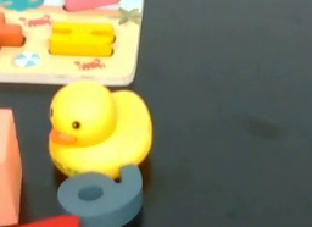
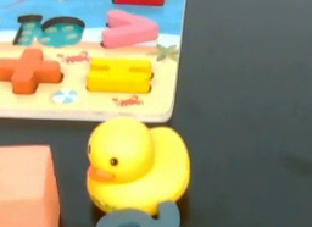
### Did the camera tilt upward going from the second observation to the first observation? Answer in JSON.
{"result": "no"}

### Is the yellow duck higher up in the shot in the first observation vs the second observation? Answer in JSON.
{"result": "yes"}

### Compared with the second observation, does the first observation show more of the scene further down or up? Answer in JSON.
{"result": "down"}

